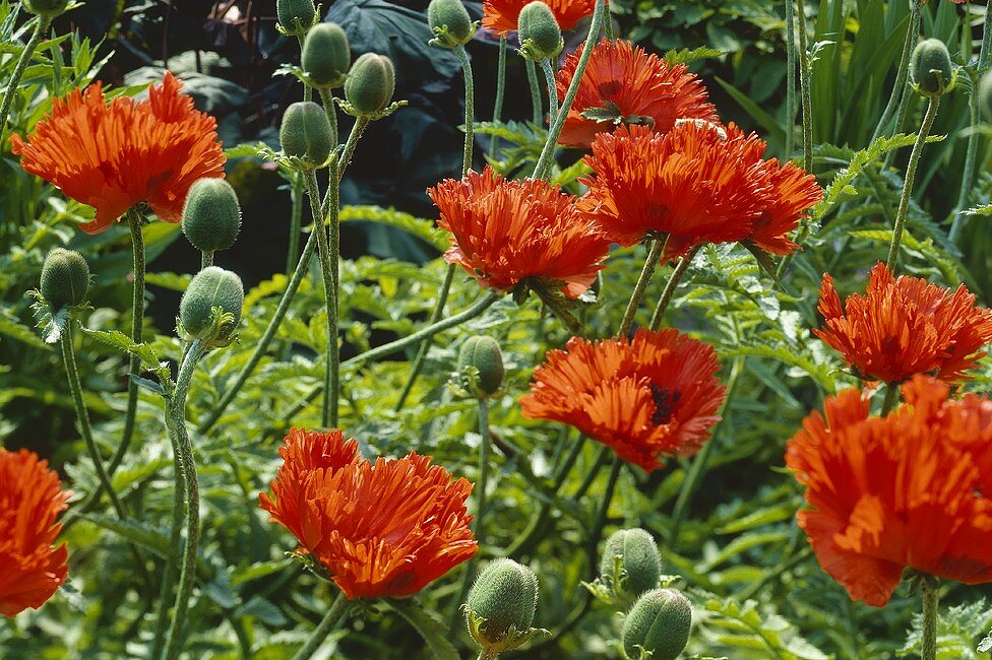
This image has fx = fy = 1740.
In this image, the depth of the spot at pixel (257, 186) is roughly 160.8cm.
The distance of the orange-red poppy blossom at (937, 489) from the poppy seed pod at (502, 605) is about 21.1cm.
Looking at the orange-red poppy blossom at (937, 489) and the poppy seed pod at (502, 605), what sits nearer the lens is the orange-red poppy blossom.
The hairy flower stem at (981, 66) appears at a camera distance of 123.9cm.
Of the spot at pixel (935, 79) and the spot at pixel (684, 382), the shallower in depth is the spot at pixel (684, 382).
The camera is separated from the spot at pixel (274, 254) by 164.3cm.
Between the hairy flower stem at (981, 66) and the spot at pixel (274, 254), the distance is 71.1cm.
